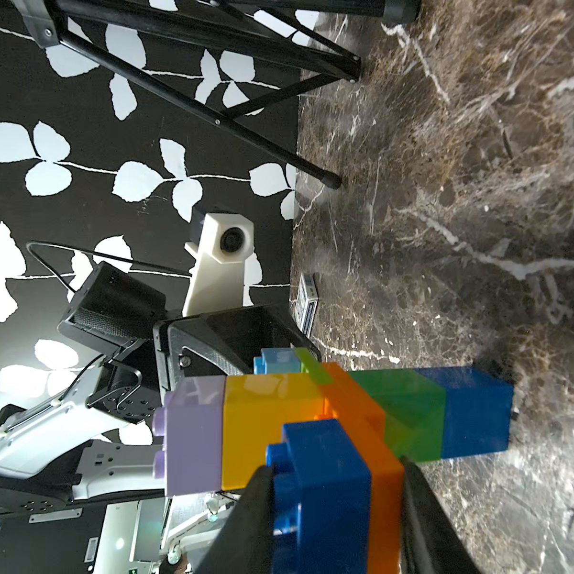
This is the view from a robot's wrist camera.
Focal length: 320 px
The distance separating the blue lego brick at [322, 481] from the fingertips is 0.7 inches.
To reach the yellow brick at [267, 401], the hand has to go left.
